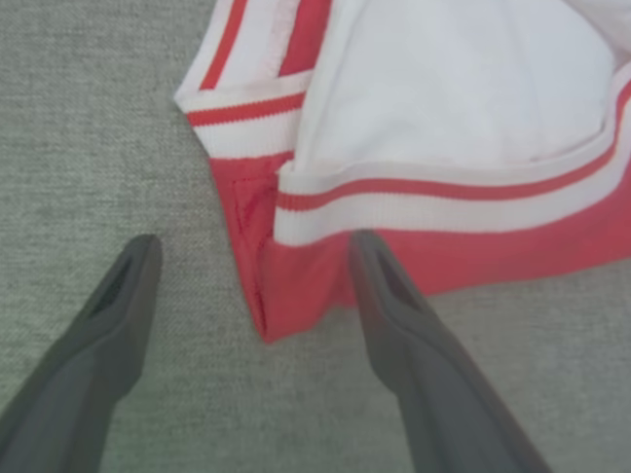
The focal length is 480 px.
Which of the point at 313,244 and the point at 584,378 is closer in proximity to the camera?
the point at 313,244

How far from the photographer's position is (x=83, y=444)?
6.9 cm

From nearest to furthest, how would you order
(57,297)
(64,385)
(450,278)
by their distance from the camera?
1. (64,385)
2. (57,297)
3. (450,278)

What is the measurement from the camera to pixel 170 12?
12.4cm

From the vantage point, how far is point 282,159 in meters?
0.12

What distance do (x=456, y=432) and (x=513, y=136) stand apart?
86 mm

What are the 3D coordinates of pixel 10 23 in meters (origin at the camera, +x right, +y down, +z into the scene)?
(-0.078, -0.054, 0.113)

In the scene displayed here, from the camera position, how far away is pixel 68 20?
0.12 metres

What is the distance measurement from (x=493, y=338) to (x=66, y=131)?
0.402ft

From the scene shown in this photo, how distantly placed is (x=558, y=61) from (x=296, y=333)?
0.10 metres

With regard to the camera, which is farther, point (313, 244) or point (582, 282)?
point (582, 282)

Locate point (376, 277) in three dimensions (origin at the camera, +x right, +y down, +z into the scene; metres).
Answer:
(0.011, 0.008, 0.091)

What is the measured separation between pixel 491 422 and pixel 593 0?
0.13 m

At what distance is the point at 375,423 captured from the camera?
0.12 m

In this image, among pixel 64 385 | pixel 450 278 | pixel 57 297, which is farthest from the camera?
pixel 450 278

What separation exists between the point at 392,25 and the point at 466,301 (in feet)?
0.25

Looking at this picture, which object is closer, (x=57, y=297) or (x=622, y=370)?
(x=57, y=297)

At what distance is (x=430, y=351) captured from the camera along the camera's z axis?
76mm

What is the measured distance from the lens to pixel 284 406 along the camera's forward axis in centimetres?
11.7

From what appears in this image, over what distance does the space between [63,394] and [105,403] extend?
1.0 centimetres

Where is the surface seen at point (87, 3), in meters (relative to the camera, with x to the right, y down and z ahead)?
(-0.060, -0.062, 0.119)

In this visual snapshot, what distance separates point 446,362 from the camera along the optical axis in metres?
0.07

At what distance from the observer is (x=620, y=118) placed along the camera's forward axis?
0.468 feet
